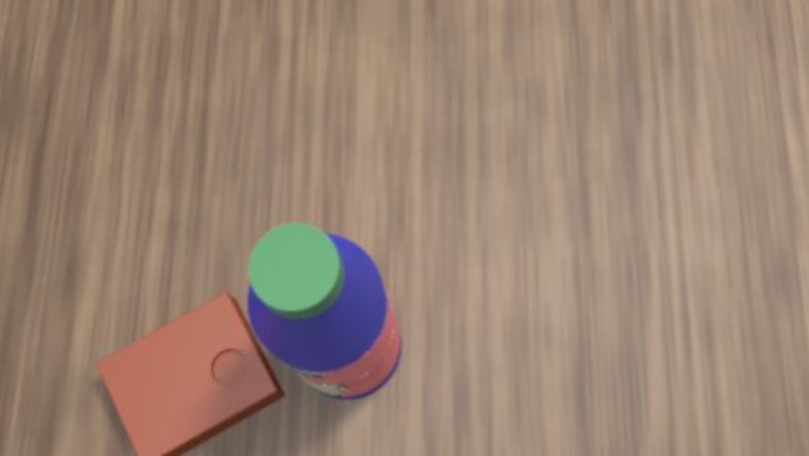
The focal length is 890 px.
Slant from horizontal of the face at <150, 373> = 0°
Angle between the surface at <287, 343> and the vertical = 23°
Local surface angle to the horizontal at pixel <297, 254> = 0°
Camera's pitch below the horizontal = 72°
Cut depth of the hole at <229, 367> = 0.4 cm
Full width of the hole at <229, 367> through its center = 1.8 cm
